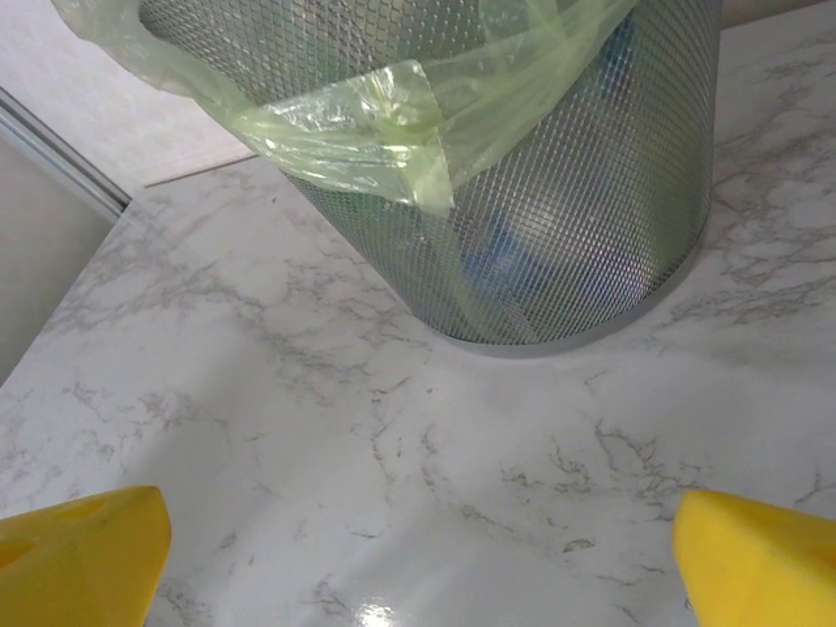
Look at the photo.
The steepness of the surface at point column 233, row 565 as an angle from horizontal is 0°.
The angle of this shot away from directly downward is 44°.
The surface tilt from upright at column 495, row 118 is 11°.
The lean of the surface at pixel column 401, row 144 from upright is 22°.
